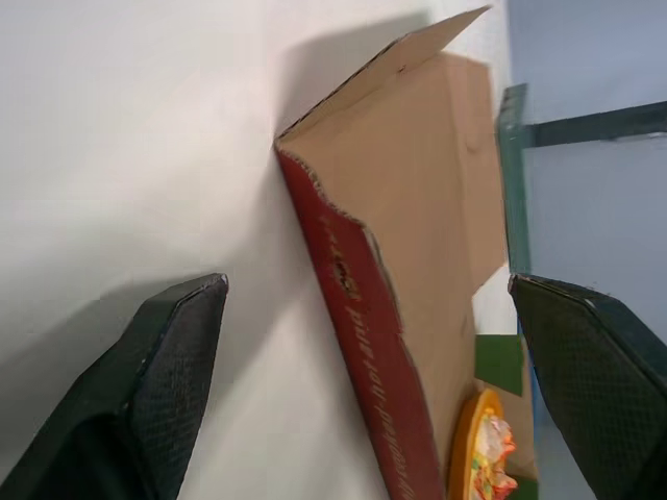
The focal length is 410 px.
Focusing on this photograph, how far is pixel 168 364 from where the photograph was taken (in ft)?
0.218

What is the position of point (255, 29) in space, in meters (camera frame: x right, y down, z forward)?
(-0.023, -0.063, 0.116)

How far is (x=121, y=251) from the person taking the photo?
0.279 ft

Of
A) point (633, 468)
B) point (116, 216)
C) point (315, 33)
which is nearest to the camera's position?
point (633, 468)

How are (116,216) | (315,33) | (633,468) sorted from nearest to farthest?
(633,468)
(116,216)
(315,33)

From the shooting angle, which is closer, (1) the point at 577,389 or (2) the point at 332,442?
(1) the point at 577,389

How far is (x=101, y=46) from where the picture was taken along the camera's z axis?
0.262 feet

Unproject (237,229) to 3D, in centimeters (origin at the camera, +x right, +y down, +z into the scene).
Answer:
(-2.6, -0.6, 11.0)

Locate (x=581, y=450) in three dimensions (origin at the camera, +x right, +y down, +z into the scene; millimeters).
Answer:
(45, 37, 74)

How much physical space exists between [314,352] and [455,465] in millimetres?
185

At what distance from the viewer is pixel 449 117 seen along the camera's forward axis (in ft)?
0.959

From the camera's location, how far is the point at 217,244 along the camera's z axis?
0.104m

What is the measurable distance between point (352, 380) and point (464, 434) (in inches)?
6.19

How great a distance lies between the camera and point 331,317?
151 millimetres

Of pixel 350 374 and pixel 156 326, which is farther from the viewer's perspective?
pixel 350 374

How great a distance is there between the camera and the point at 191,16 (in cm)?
9.7

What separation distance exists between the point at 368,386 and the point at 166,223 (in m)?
0.102

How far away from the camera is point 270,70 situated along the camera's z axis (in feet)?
0.399

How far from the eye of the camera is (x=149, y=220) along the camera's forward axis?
9.0 cm

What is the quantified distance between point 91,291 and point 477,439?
0.284m

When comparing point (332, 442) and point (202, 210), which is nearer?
point (202, 210)

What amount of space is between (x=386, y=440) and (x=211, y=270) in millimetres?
115
